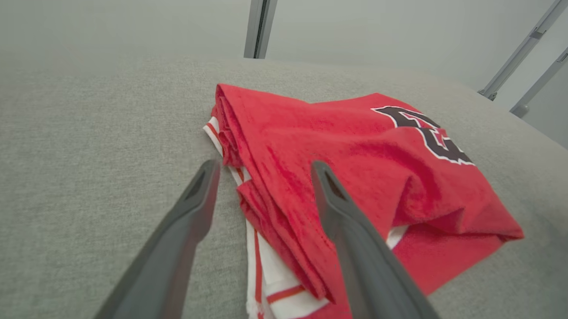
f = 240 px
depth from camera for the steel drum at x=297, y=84 not in this picture
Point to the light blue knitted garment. can't see any light blue knitted garment
